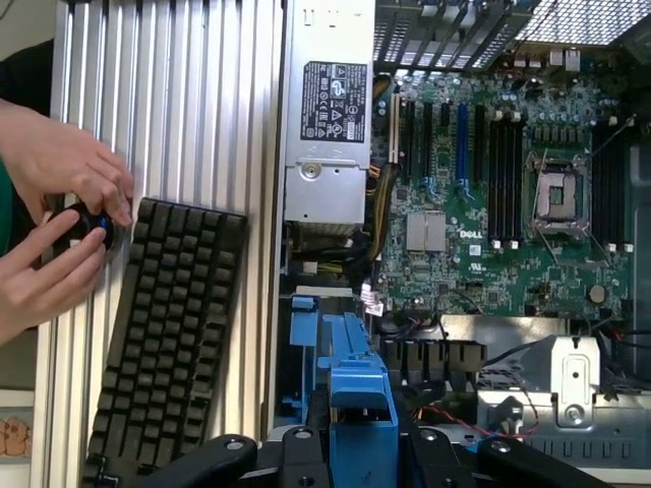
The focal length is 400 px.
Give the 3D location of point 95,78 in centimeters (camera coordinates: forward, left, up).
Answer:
(48.3, 28.0, 20.7)

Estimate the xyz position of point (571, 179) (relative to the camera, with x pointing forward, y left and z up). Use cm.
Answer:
(46.8, -29.1, 8.2)

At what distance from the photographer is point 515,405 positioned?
373mm

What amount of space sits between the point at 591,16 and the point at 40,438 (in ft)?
2.475

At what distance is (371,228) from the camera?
39.0cm

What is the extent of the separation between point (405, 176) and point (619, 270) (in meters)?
0.278

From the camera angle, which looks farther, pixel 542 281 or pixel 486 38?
pixel 542 281

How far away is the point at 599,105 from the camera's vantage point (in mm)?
475

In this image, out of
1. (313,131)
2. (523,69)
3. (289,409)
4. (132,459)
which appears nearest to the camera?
(313,131)

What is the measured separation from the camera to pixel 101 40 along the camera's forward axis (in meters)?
0.487

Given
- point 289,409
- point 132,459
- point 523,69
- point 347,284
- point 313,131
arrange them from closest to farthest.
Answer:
1. point 313,131
2. point 289,409
3. point 347,284
4. point 132,459
5. point 523,69

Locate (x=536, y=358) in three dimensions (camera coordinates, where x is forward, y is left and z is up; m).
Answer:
(0.406, -0.217, -0.112)

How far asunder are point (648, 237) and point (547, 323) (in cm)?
14.8

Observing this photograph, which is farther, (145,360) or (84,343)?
(84,343)

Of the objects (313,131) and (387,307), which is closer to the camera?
(313,131)

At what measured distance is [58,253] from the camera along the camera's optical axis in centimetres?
43.8

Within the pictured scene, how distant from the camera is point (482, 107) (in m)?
0.465

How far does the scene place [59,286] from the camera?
0.419 meters

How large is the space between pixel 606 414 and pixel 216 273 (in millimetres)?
416

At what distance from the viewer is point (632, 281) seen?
46.7cm

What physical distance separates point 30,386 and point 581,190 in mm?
813

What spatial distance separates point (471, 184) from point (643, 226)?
0.204 metres

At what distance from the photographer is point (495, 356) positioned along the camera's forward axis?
0.470m
